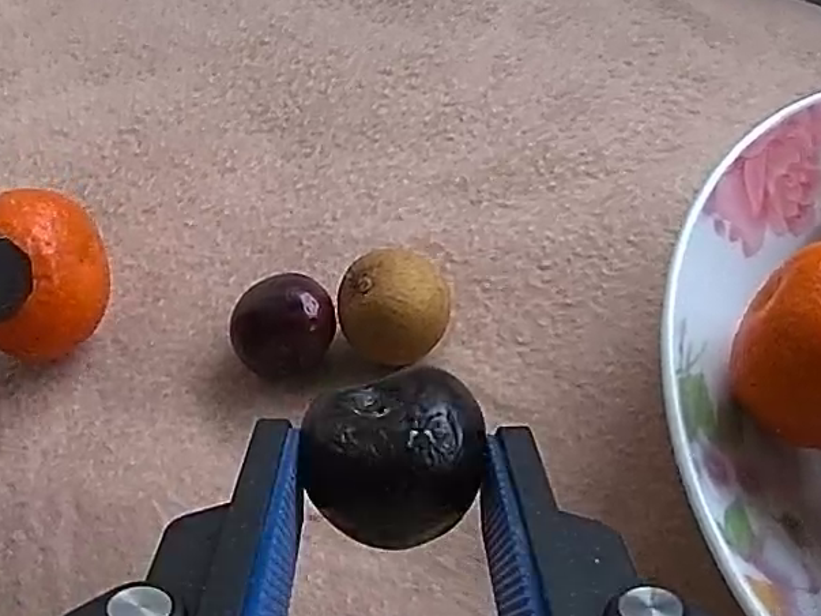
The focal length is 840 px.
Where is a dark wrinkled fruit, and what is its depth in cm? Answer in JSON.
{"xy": [395, 474], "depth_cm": 11.0}
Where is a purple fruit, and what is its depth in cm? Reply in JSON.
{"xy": [283, 325], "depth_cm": 18.3}
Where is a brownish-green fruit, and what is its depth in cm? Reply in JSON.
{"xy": [395, 304], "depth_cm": 17.7}
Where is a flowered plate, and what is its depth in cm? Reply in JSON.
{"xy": [705, 250], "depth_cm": 16.4}
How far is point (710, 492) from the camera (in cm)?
12.7
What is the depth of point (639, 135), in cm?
23.0
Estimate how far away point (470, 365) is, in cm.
18.7
